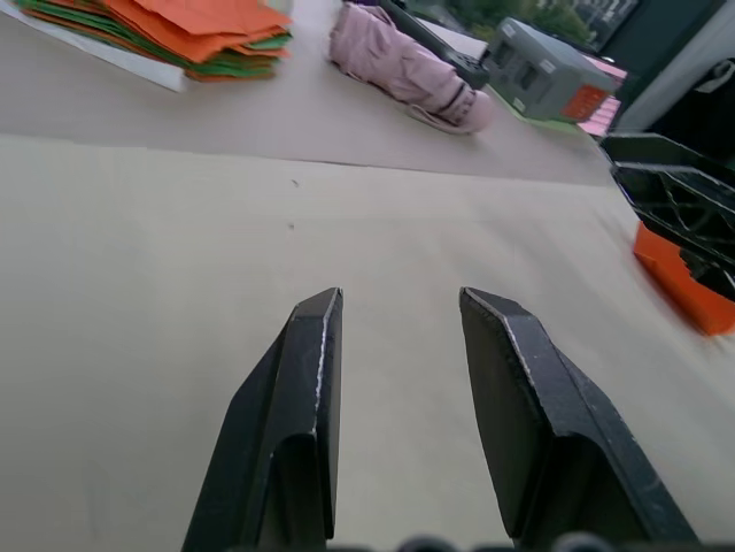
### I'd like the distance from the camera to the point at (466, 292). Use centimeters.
about 9.7 cm

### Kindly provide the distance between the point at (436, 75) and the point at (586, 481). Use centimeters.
about 42.8 cm

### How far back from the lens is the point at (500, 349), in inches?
about 2.9 in

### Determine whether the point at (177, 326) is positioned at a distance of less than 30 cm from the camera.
yes

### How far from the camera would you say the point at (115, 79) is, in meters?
about 0.280 m

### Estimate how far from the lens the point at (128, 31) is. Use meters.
about 0.282 m

